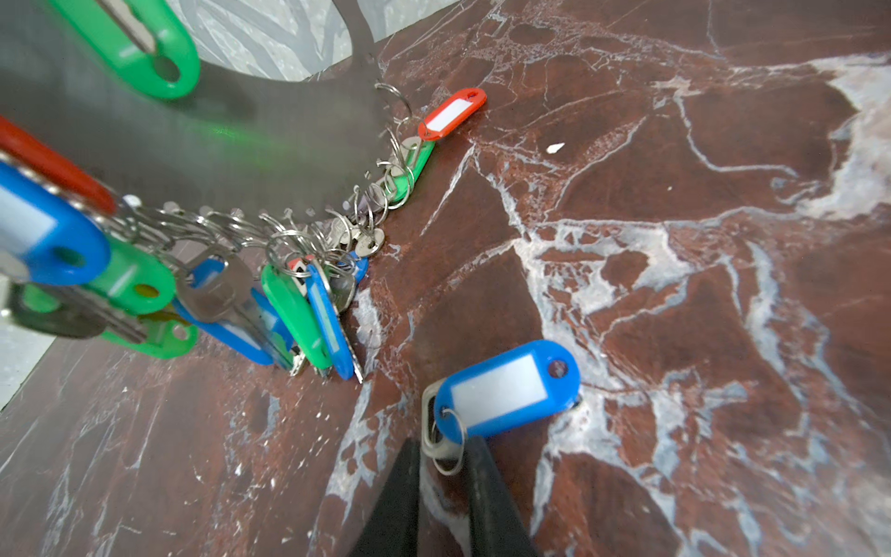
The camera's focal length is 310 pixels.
Comparing the red tag at (468, 99) and the green tag at (295, 323), the smaller distance from the camera belongs to the green tag.
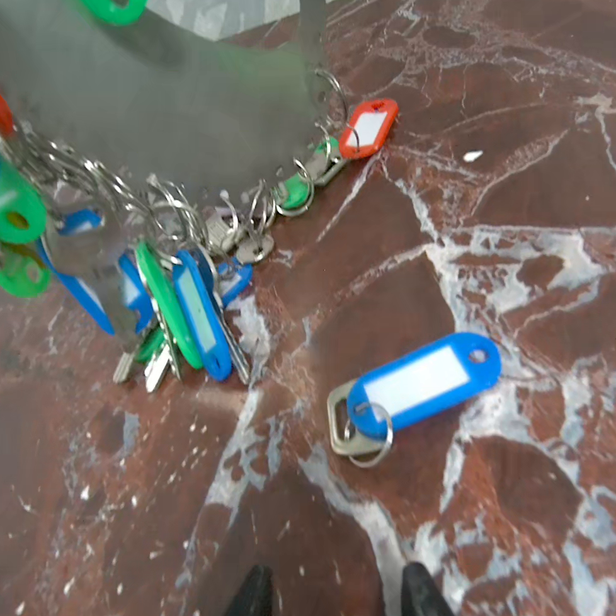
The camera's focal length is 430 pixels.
Comparing the blue tag at (455, 368) and the red tag at (370, 121), the smaller distance from the camera belongs to the blue tag.
